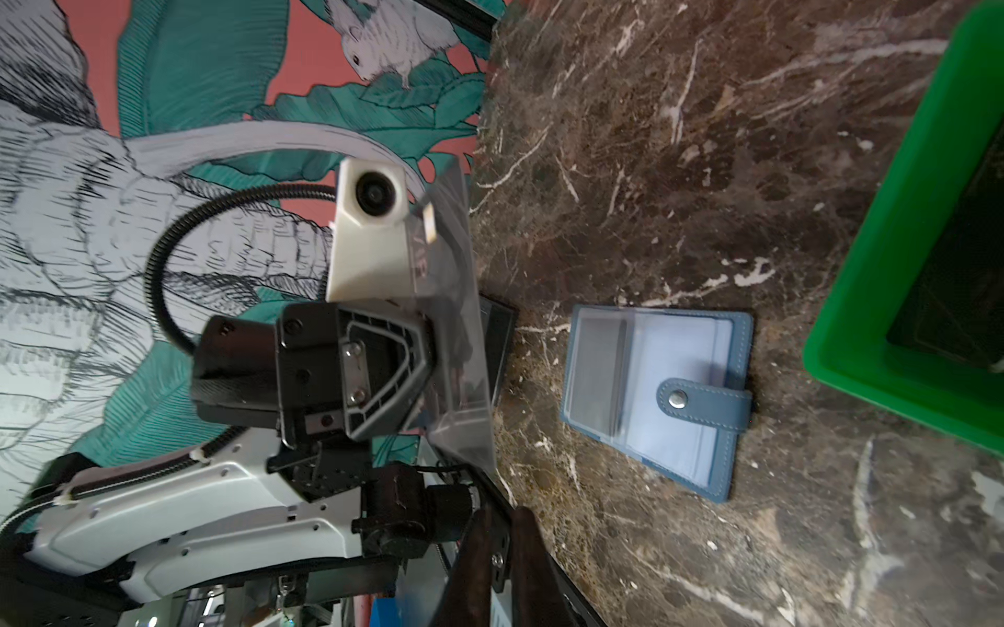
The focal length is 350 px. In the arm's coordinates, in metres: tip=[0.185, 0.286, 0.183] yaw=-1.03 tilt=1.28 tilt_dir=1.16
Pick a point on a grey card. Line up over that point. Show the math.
Grey card: at (592, 369)
Spot straight below the gripper: (812, 510)
Offset right in the picture ~ -0.120 m
Offset up in the picture ~ 0.098 m
Picture right, in the arm's axes = (cos(yaw), sin(yaw)) = (cos(-1.03), sin(-1.03)) = (0.515, -0.857)
Picture up, in the arm's axes = (-sin(yaw), cos(yaw)) = (0.857, 0.515)
Move = offset right * picture right + offset up * picture up = -0.120 * (0.515, -0.857) + 0.098 * (0.857, 0.515) = (0.022, 0.153) m
Goal = tip + move = (0.185, 0.286) + (0.022, 0.153) = (0.207, 0.439) m
Distance to move = sqrt(0.022**2 + 0.153**2) = 0.155 m
Lined up already (within 0.02 m)? 0.155 >= 0.02, so no
